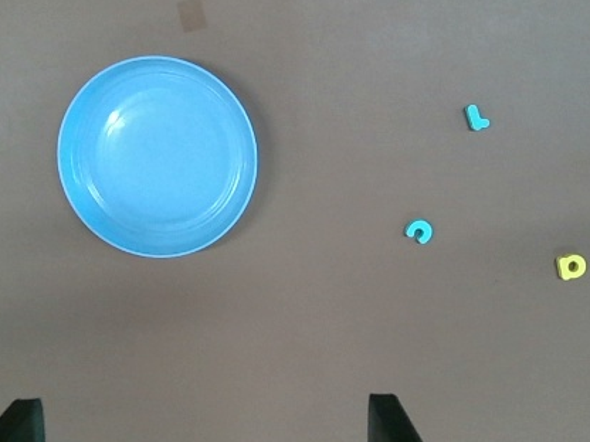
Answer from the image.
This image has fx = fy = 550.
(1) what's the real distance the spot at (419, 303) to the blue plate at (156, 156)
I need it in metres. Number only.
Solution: 0.312
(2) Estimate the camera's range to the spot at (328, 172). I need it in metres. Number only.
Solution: 0.559
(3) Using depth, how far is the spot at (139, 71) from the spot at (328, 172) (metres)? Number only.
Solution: 0.211
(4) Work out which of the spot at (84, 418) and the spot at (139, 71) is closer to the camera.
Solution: spot at (139, 71)
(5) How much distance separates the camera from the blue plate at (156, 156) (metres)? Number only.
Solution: 0.543
